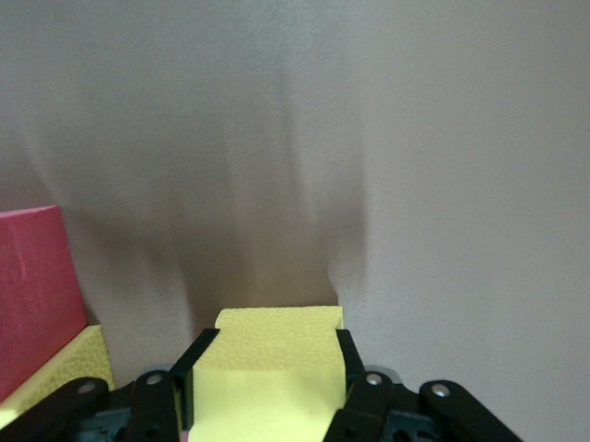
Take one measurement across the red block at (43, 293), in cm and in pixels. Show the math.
Physical size ≈ 6.3 cm
Opposite edges: (43, 208), (43, 364)
Apparent size = 364 - 208 = 156 px
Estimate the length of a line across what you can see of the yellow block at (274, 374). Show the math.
Physical size ≈ 5.1 cm
Opposite edges: (194, 374), (344, 374)
Apparent size = 344 - 194 = 150 px
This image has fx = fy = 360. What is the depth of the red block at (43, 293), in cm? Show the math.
Distance from the camera = focal length * physical size / apparent size = 360 * 6.3 / 156 = 14.5 cm
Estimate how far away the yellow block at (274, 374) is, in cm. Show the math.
Distance from the camera = focal length * physical size / apparent size = 360 * 5.1 / 150 = 12.2 cm
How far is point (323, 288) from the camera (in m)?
0.175
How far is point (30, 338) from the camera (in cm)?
13.4
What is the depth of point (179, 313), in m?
0.173
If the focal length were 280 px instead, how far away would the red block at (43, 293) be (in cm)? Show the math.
Distance from the camera = focal length * physical size / apparent size = 280 * 6.3 / 156 = 11.3 cm
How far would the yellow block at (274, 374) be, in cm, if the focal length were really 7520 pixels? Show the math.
Distance from the camera = focal length * physical size / apparent size = 7520 * 5.1 / 150 = 255.7 cm
